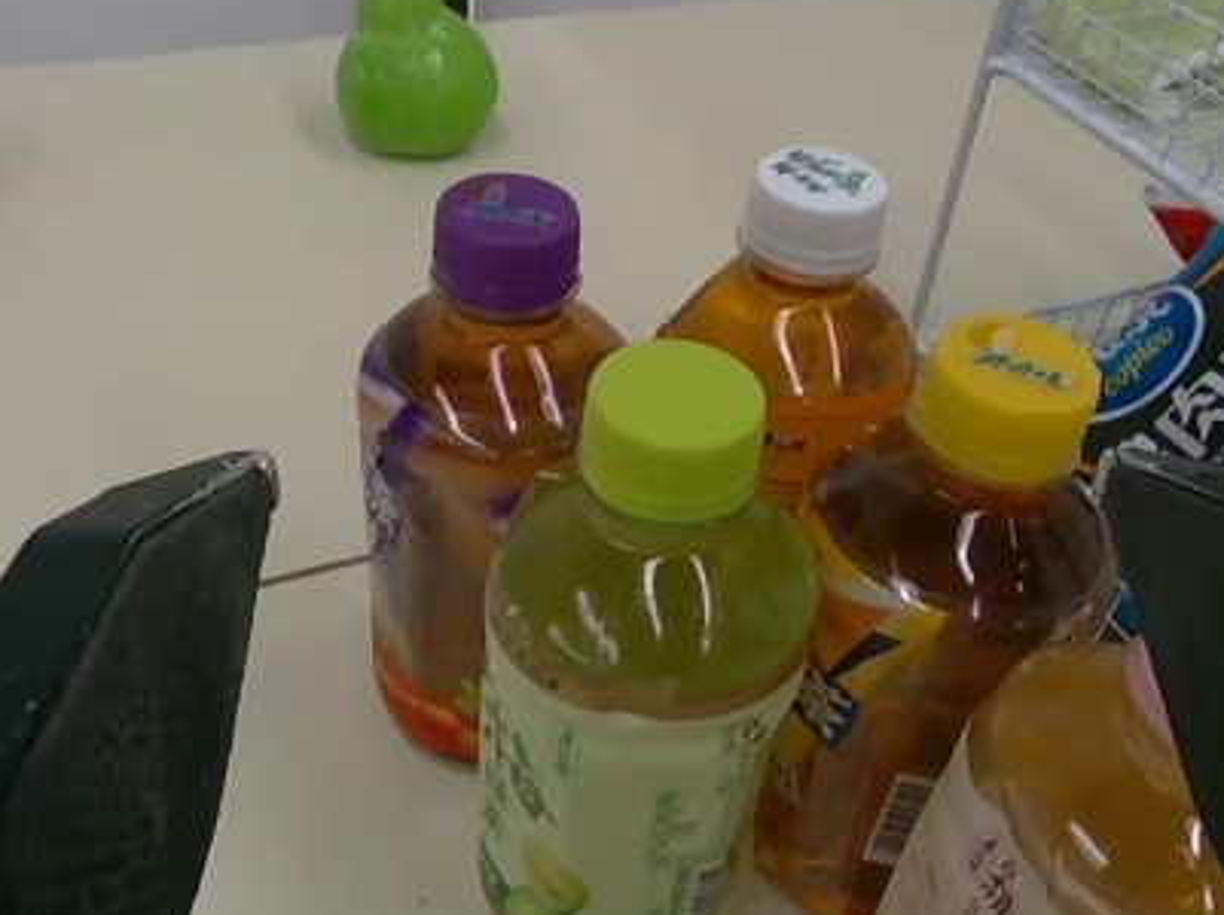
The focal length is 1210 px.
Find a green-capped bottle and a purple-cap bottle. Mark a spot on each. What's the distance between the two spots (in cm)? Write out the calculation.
Green-capped bottle: pixel (654, 584), depth ≈ 20.1 cm
Purple-cap bottle: pixel (505, 227), depth ≈ 23.5 cm
Difference in the image plane ≈ 6.9 cm
Depth difference = 23.5 - 20.1 = 3.4 cm
Straight-line distance = √(difference in the image plane² + depth difference²) = √(6.9² + 3.4²) = 7.7 cm
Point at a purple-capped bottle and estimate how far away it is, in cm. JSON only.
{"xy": [477, 370], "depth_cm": 24.7}
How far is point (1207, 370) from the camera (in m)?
0.32
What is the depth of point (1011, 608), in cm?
21.5
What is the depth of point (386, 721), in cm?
31.9
